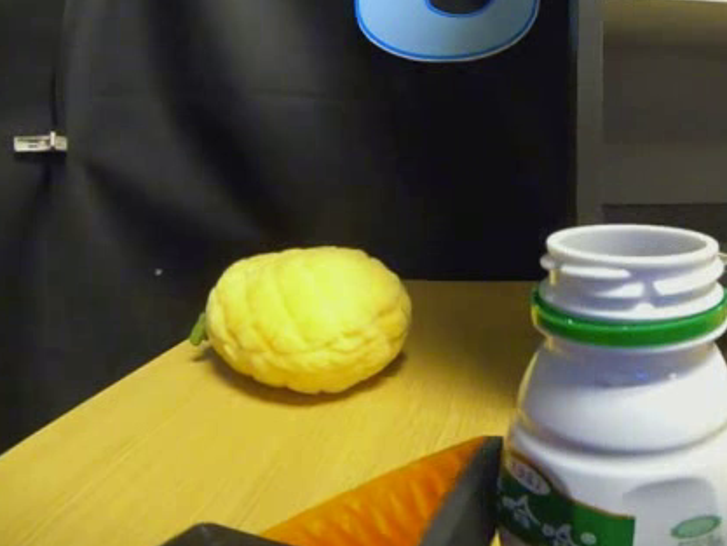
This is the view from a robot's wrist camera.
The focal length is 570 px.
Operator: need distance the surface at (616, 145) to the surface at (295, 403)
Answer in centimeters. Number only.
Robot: 42.3
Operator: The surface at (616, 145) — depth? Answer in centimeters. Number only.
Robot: 51.2
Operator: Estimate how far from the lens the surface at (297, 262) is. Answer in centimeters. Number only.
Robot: 48.3
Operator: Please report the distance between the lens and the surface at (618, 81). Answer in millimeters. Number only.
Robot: 491
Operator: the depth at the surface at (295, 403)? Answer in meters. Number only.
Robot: 0.468
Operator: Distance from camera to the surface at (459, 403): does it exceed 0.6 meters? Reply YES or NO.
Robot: NO
